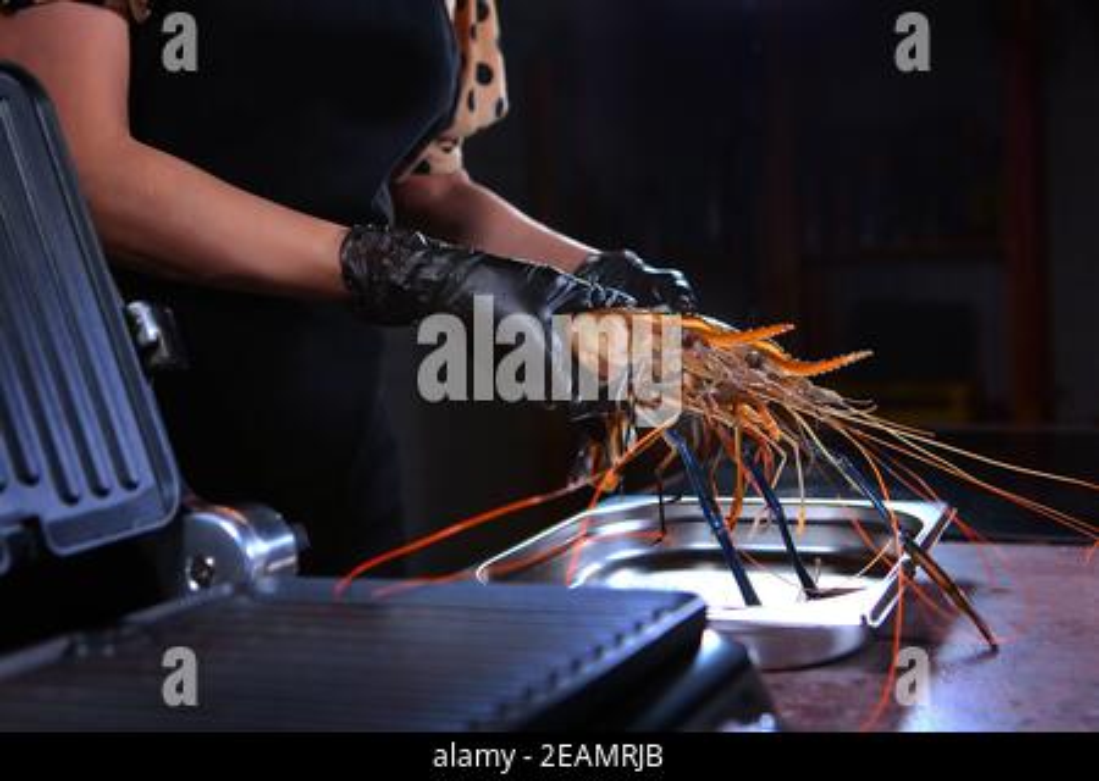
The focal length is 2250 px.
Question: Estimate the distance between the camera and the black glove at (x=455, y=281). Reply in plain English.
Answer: About 1.53 m.

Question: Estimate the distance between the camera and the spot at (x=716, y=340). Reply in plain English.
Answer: About 1.39 m.

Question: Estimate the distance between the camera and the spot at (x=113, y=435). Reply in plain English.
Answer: About 1.21 m.

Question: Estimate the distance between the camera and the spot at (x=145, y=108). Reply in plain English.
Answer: About 1.73 m.

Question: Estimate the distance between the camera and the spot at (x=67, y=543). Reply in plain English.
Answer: About 1.17 m.

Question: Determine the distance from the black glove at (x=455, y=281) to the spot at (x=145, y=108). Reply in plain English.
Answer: They're about 0.35 m apart.

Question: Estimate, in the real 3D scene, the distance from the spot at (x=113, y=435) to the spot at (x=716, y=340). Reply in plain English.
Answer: About 0.38 m.

